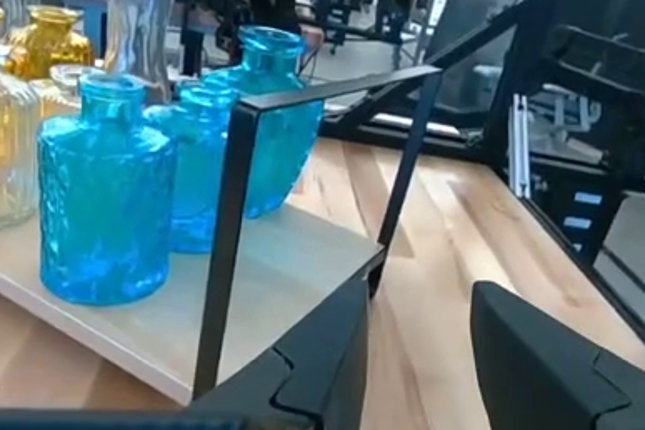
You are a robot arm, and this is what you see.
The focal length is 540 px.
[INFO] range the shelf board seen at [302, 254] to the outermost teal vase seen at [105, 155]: 146 millimeters
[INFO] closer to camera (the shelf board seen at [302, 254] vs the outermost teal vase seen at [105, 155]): the outermost teal vase
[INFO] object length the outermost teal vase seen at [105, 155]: 117 millimeters
